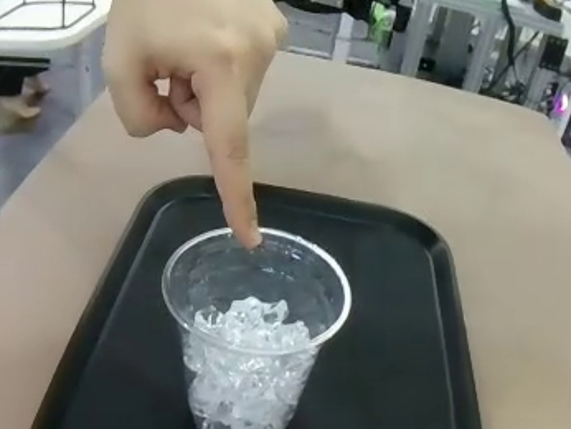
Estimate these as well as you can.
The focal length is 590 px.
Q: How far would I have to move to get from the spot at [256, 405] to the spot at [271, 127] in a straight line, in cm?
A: 40.8 centimetres
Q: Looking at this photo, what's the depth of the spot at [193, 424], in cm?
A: 33.9 centimetres
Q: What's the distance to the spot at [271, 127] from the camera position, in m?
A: 0.657 metres
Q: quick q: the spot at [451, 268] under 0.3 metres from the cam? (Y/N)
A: N
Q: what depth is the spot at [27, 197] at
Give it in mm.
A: 496 millimetres
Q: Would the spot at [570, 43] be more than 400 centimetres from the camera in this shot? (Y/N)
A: N
